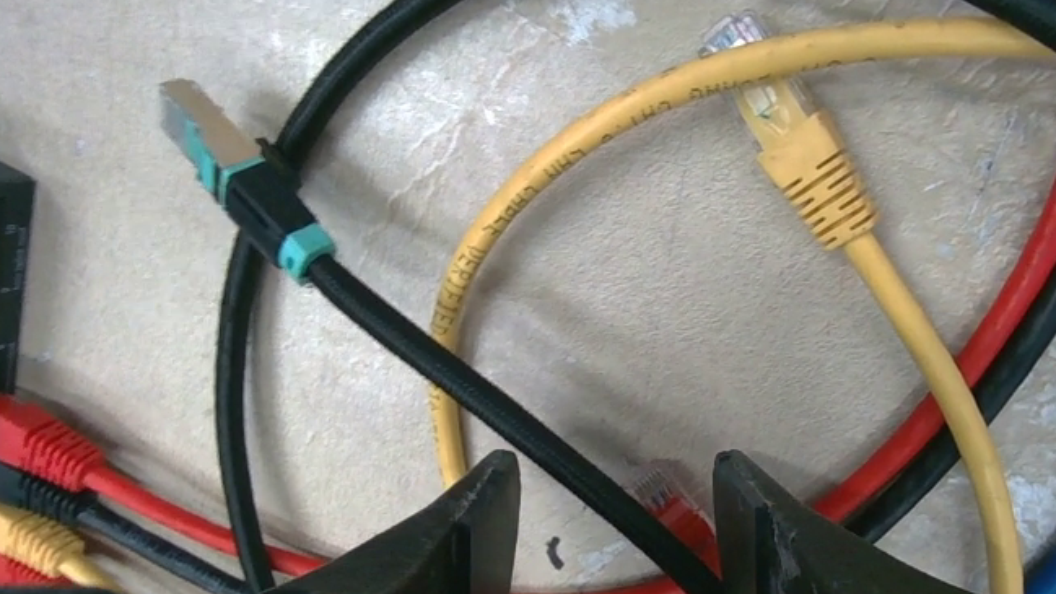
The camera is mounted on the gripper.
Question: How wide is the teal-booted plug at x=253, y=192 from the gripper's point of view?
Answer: 1.2cm

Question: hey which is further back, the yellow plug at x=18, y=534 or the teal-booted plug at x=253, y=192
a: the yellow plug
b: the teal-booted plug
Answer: a

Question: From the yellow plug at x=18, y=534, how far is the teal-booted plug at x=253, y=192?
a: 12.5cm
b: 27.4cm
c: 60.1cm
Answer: a

